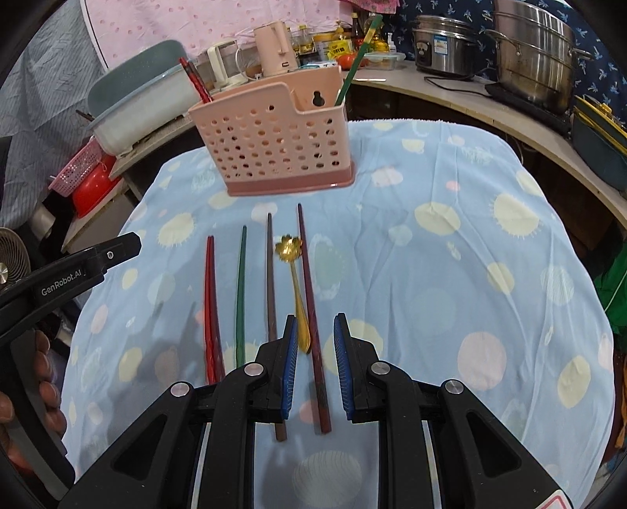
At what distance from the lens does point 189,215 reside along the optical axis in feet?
1.060

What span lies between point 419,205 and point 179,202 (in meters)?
0.372

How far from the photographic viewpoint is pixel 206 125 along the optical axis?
0.242 m

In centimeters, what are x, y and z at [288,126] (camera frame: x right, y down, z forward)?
(-3.0, -15.1, 23.5)

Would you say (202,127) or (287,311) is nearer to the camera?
(287,311)

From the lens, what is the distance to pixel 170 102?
52.9cm

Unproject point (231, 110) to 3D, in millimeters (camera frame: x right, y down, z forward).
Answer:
(-94, -172, 221)

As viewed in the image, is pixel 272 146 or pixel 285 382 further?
pixel 272 146

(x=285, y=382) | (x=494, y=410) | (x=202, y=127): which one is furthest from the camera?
(x=202, y=127)

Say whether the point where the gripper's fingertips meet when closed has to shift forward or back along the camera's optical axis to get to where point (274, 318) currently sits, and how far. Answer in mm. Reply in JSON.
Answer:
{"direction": "forward", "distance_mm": 76}

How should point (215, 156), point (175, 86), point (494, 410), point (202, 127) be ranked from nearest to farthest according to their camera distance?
point (494, 410)
point (202, 127)
point (215, 156)
point (175, 86)

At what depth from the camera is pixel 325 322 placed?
19.7cm

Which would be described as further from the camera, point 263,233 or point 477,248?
point 263,233

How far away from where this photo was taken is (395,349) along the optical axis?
17.0 centimetres

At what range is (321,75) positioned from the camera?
8.92 inches

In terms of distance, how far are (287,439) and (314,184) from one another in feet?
0.912

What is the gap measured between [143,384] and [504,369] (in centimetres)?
33.3

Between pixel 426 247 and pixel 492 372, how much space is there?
131 mm

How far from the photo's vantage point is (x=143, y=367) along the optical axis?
0.633 ft

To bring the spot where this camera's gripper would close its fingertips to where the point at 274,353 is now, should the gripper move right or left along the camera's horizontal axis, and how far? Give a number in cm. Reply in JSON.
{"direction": "left", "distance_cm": 1.7}

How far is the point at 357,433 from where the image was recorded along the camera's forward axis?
0.454 ft

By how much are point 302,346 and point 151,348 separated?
16.9 centimetres

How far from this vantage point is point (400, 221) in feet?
0.793

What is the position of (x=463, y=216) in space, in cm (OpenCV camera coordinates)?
(16.3, -5.2, 22.9)

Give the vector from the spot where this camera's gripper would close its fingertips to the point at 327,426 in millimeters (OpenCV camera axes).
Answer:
(8, 80, 16)

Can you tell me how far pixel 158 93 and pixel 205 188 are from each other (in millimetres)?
491

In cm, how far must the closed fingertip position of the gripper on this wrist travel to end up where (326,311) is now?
7.4
